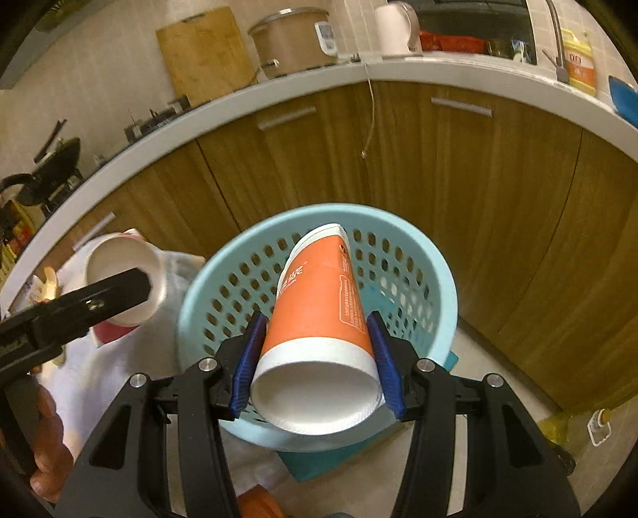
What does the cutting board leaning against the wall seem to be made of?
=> The cutting board seems to be made of wood.
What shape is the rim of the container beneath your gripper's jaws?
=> Round
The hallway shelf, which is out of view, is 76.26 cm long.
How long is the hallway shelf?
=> The hallway shelf is 76.26 cm long.
Let me know the depth of the spot at 463,310.
=> 27.4 inches.
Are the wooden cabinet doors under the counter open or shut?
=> The wooden cabinet doors are shut.
